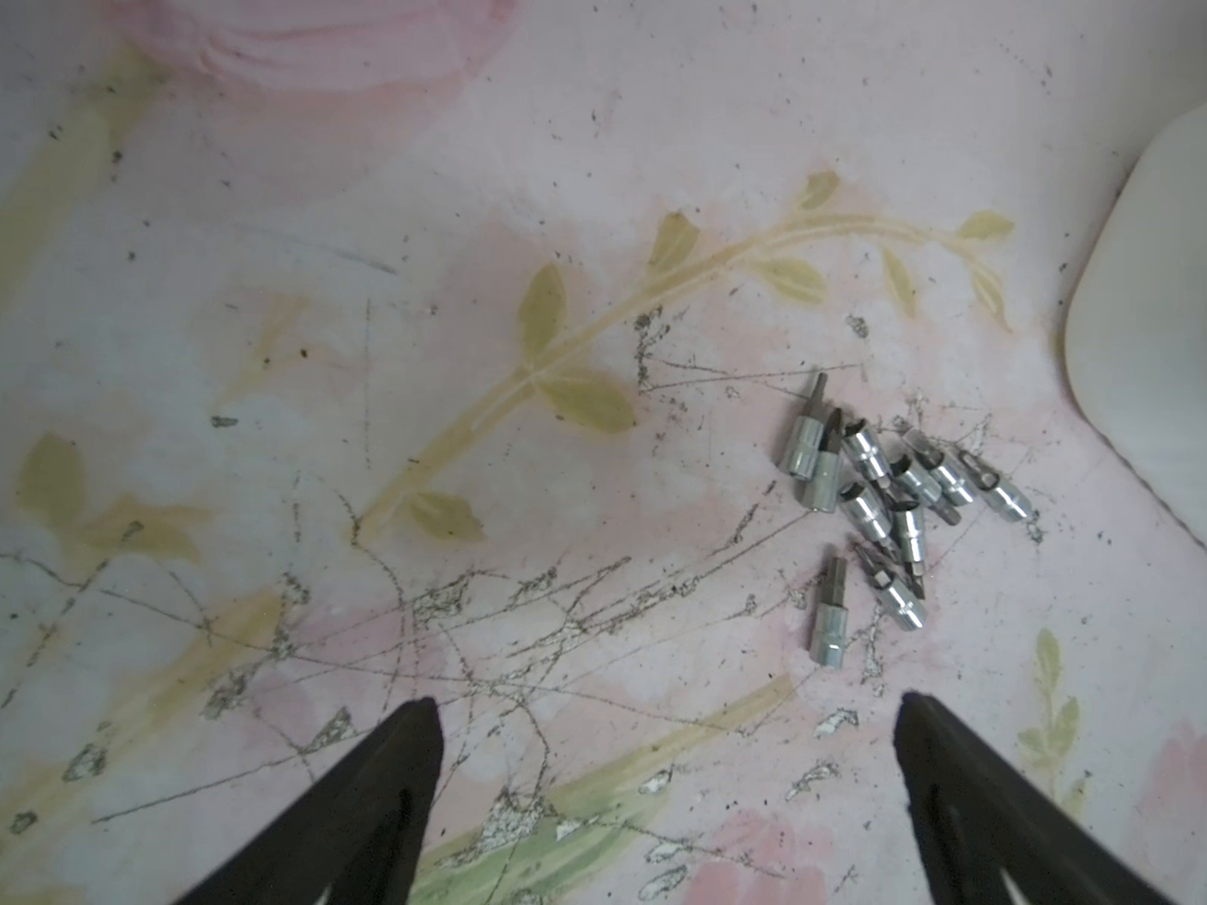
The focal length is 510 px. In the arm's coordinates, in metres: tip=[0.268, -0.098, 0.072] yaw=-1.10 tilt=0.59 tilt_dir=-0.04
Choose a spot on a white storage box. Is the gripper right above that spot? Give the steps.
White storage box: pixel (1176, 391)
Spot straight below the gripper: (608, 631)
Offset right in the image ≈ 0.180 m
Offset up in the image ≈ 0.068 m
Image right, in the arm's axes = (cos(yaw), sin(yaw)) = (cos(-1.10), sin(-1.10)) = (0.454, -0.891)
Image up, in the arm's axes = (-sin(yaw), cos(yaw)) = (0.891, 0.454)
Move = offset right × image right + offset up × image up = 0.180 × (0.454, -0.891) + 0.068 × (0.891, 0.454) = (0.142, -0.130) m
New position = tip + move = (0.268, -0.098) + (0.142, -0.130) = (0.410, -0.228) m
Length of the move = √(0.142² + (-0.130)²) = 0.193 m
Lined up (within 0.02 m)? 0.193 ≥ 0.02, so no
